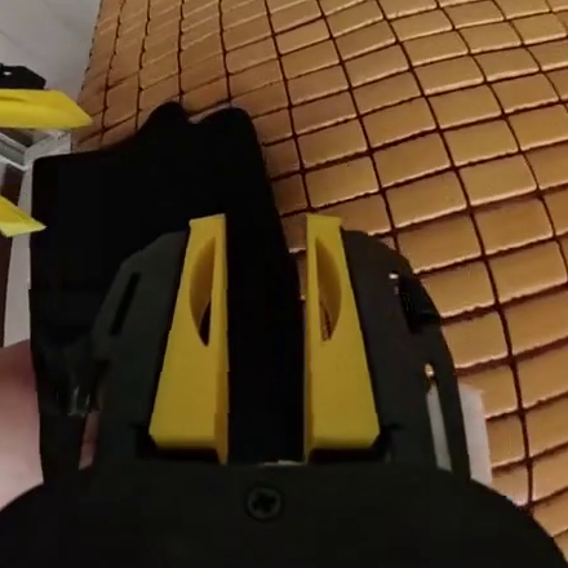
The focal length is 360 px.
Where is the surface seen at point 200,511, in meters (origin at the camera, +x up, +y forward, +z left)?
(-0.035, 0.049, 0.012)

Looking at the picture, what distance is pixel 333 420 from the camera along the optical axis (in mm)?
67

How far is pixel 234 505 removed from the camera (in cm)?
5.0

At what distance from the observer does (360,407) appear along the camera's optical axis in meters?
0.069

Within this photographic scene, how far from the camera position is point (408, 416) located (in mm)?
67

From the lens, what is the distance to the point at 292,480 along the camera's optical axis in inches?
2.08

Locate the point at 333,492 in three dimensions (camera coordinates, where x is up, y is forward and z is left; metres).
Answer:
(-0.032, 0.052, -0.008)

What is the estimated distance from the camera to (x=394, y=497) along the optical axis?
0.051m

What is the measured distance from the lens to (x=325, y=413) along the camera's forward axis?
0.068m

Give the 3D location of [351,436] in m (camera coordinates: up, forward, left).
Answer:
(-0.029, 0.065, -0.013)

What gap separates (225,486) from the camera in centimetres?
5.2

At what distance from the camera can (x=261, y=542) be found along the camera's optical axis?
46 mm
